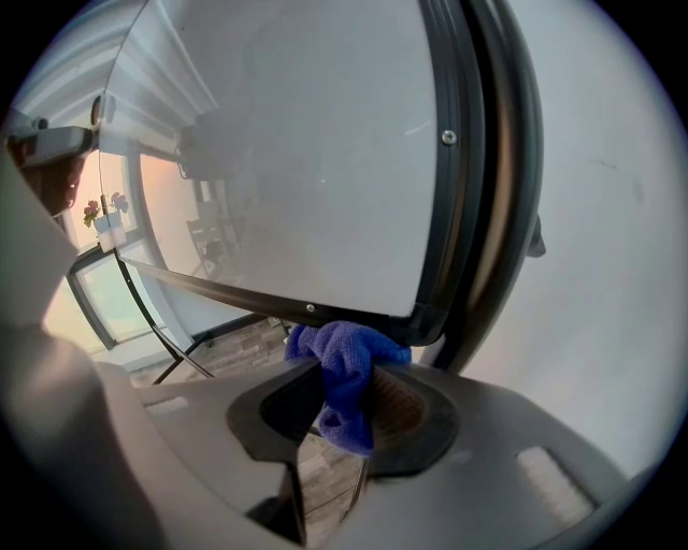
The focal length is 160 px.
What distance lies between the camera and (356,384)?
8.3 centimetres

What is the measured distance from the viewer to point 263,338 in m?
1.087

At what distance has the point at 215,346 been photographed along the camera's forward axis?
984 millimetres

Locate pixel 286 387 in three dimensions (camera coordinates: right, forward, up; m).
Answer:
(-0.026, 0.062, -0.052)

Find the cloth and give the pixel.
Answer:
[342, 347]

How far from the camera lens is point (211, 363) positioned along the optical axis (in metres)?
0.873

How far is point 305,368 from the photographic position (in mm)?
80

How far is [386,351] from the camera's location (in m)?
0.095

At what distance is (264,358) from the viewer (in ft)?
3.126

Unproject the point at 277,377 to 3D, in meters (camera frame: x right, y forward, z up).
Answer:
(-0.032, 0.067, -0.050)

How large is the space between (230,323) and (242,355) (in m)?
0.294

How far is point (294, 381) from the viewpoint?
0.221 ft
